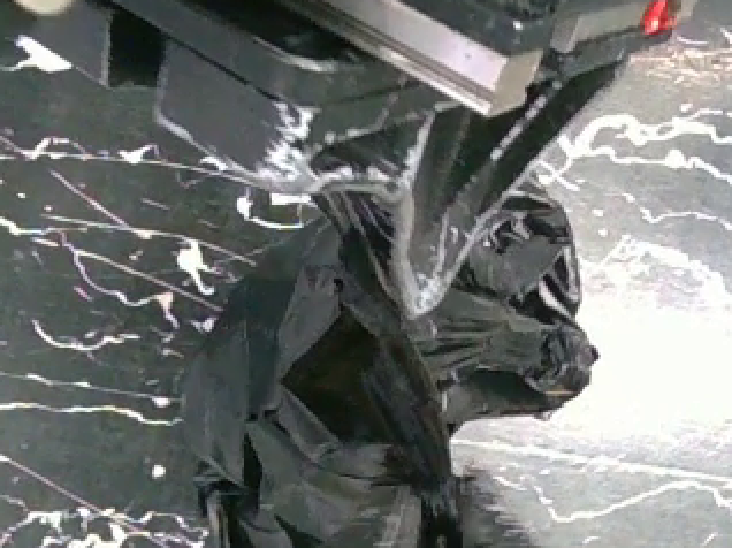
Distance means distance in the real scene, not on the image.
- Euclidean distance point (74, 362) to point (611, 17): 27.4 cm.
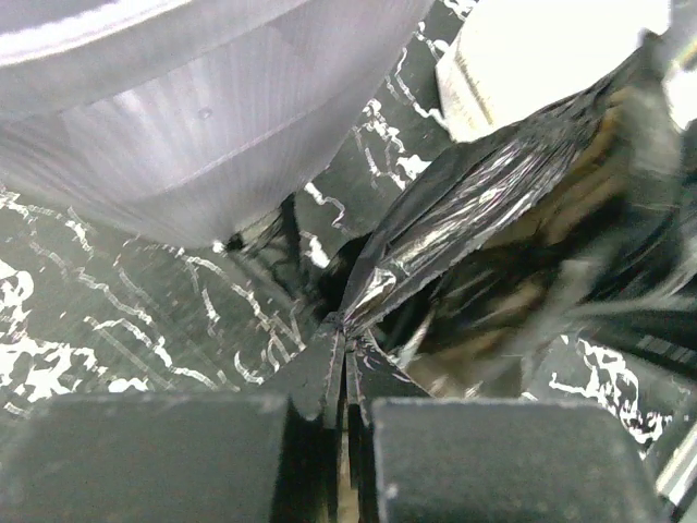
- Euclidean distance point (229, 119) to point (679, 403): 50.1 cm.
